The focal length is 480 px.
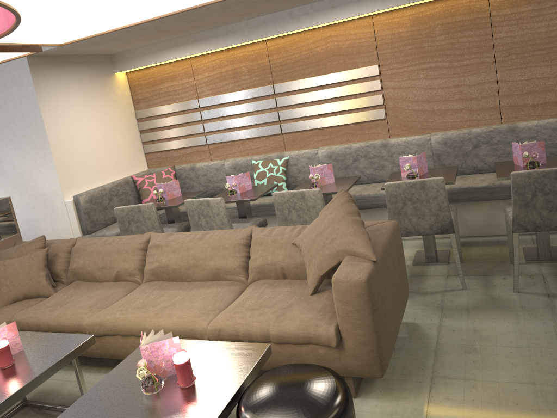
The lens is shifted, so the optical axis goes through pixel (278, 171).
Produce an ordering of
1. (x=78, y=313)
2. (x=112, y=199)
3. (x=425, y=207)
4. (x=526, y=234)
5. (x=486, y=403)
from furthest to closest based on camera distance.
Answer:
1. (x=112, y=199)
2. (x=526, y=234)
3. (x=425, y=207)
4. (x=78, y=313)
5. (x=486, y=403)

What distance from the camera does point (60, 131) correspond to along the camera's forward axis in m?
4.59

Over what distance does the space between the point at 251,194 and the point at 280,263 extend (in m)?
1.42

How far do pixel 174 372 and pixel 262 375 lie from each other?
1.32ft

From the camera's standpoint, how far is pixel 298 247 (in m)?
2.67

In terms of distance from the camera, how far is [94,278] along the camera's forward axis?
3.32 m

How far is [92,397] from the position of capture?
193cm

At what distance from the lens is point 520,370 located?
2243 millimetres

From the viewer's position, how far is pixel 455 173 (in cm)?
350

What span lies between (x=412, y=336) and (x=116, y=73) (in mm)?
4214

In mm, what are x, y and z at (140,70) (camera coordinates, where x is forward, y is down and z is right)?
(5439, -1138, -1566)

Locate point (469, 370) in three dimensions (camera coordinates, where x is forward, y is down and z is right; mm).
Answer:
(2315, 958, 918)

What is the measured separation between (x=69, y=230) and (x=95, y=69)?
1.71 m

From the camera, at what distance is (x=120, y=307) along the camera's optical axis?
111 inches

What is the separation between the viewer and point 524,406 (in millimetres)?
2016

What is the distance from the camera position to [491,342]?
2.50 metres

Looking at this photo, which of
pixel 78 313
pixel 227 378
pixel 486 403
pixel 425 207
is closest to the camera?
pixel 227 378

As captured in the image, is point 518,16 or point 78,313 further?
point 518,16

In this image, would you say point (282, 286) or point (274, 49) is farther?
point (274, 49)

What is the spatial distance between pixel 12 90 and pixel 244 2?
2412mm

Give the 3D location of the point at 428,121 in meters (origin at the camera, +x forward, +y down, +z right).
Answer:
(4.38, -0.46, 1.36)

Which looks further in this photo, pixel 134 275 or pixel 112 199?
pixel 112 199

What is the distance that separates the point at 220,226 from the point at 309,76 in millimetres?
1837
